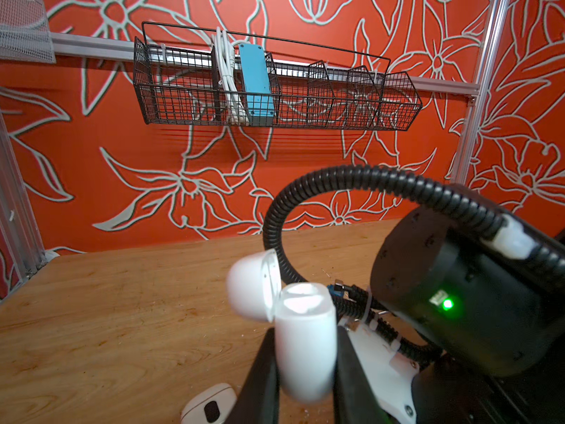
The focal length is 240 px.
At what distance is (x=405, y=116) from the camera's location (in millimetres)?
644

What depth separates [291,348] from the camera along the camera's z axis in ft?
0.236

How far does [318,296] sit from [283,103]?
0.585 m

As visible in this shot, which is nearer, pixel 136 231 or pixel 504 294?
pixel 504 294

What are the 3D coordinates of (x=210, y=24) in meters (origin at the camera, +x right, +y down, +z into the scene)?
(-0.149, -0.369, 0.504)

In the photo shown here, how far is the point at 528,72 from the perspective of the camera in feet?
1.943

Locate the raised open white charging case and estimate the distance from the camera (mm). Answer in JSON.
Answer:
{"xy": [304, 341], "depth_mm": 71}

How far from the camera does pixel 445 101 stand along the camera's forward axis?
710 millimetres

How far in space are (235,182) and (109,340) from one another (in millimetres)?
381

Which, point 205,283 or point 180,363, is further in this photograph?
point 205,283

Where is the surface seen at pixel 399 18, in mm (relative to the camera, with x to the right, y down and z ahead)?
(312, -480, 589)

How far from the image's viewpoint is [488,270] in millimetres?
87

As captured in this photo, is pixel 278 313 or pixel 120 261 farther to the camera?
pixel 120 261

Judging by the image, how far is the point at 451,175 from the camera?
814mm

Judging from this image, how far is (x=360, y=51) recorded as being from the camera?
1.943 feet

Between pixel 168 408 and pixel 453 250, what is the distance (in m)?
0.326

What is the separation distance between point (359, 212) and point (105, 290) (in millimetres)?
656

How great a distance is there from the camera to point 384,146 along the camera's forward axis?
27.94 inches
